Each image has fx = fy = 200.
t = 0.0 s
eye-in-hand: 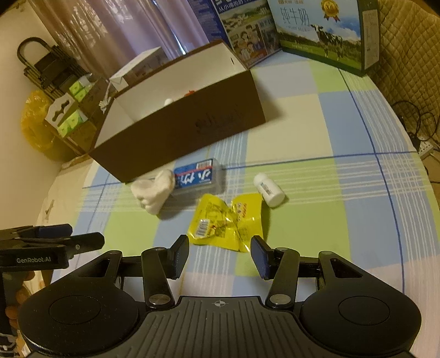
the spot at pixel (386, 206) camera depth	211 mm.
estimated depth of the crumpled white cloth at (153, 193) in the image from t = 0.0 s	300 mm.
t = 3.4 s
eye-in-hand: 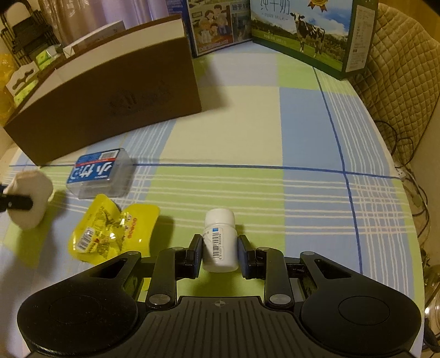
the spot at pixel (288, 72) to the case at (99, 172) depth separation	122 mm.
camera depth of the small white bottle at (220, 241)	130 mm.
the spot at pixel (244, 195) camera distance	204 mm.
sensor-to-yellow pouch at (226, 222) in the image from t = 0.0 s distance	276 mm.
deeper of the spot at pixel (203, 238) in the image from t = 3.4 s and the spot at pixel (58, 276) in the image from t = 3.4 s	The spot at pixel (58, 276) in the image from t = 3.4 s.
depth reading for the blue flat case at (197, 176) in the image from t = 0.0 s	324 mm.
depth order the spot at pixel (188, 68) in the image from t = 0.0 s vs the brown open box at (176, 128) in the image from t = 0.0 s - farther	The spot at pixel (188, 68) in the image from t = 0.0 s.
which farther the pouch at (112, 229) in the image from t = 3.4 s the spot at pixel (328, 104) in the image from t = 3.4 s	The spot at pixel (328, 104) in the image from t = 3.4 s.
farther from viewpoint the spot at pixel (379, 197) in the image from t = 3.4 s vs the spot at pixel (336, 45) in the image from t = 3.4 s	The spot at pixel (336, 45) in the image from t = 3.4 s.
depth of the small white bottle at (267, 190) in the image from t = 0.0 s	268 mm.
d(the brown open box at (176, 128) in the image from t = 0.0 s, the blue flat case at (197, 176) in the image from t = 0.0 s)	98 mm.
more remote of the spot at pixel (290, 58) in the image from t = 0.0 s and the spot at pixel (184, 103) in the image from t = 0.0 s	The spot at pixel (290, 58) in the image from t = 0.0 s.
